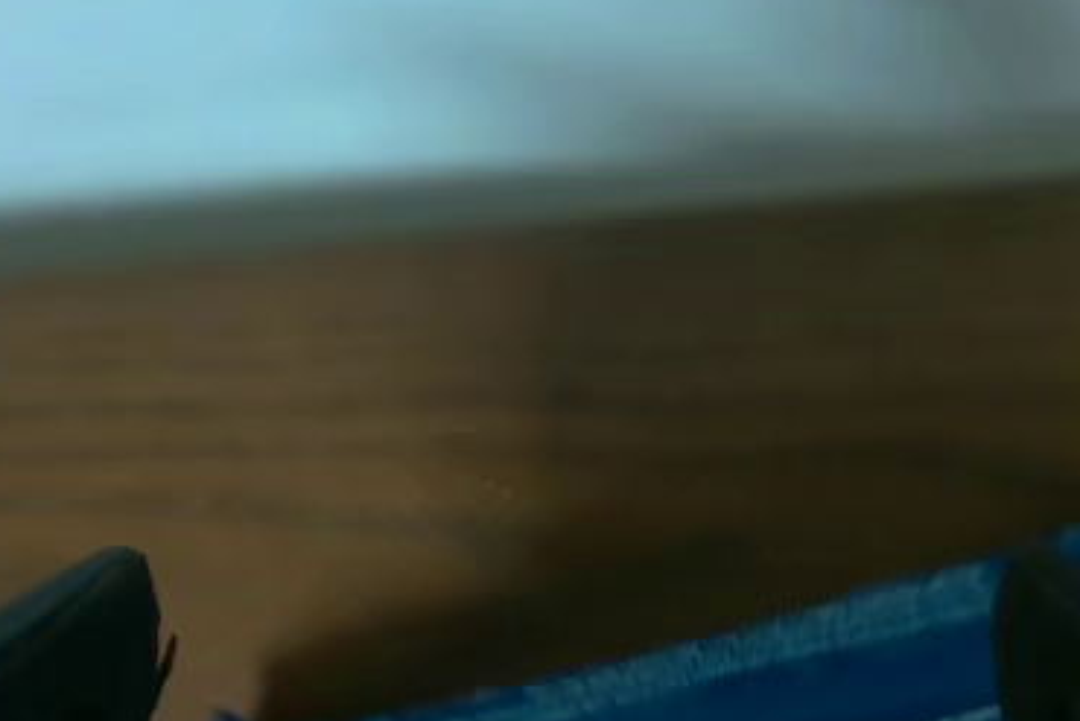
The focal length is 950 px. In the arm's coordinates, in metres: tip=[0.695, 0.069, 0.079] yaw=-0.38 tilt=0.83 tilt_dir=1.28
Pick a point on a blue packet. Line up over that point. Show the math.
Blue packet: pixel (824, 704)
Spot straight below the gripper: (605, 643)
Offset right in the image ≈ 0.036 m
Offset up in the image ≈ -0.009 m
Image right, in the arm's axes = (cos(yaw), sin(yaw)) = (cos(-0.38), sin(-0.38)) = (0.929, -0.371)
Image up, in the arm's axes = (-sin(yaw), cos(yaw)) = (0.371, 0.929)
Move = offset right × image right + offset up × image up = 0.036 × (0.929, -0.371) + (-0.009) × (0.371, 0.929) = (0.030, -0.022) m
New position = tip + move = (0.695, 0.069) + (0.030, -0.022) = (0.725, 0.047) m
Length of the move = √(0.030² + (-0.022)²) = 0.037 m
Lined up already (within 0.02 m)? 0.037 ≥ 0.02, so no
